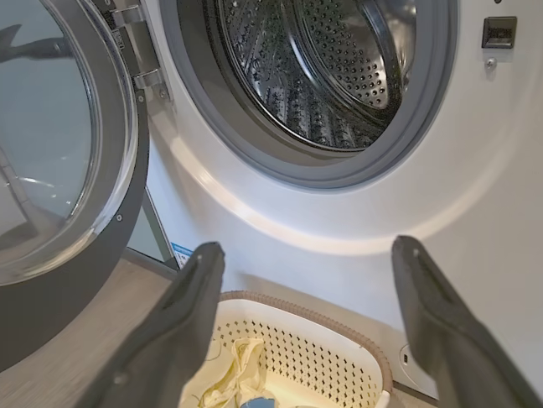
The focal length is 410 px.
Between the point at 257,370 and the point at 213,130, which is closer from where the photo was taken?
the point at 213,130

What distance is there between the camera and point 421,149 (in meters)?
0.356

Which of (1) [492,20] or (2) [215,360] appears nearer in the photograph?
(1) [492,20]

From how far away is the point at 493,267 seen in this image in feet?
1.160

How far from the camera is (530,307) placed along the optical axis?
0.351m

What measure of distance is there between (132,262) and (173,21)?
64.5cm

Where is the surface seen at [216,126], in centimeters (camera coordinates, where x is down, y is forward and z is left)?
(-9.4, 50.5, 6.6)

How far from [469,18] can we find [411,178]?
0.148 meters

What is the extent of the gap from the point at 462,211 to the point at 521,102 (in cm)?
10.7

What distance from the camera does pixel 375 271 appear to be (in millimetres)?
452

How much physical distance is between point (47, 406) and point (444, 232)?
2.188ft

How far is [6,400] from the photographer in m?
0.702

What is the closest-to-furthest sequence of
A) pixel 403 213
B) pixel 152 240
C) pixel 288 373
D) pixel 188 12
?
pixel 403 213
pixel 188 12
pixel 288 373
pixel 152 240

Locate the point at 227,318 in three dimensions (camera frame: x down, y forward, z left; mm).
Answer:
(162, 589, 61)

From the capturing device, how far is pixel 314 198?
0.475m

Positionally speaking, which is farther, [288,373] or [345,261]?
[288,373]

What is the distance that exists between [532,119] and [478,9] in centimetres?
8.6

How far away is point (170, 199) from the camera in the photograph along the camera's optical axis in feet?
2.122

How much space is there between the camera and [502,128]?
0.974 feet

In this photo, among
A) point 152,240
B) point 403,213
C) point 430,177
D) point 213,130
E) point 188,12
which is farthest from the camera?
point 152,240

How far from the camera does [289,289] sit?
57.8 cm

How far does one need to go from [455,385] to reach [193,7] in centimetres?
47.2

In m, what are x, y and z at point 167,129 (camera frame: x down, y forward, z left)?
(-0.099, 0.565, 0.139)
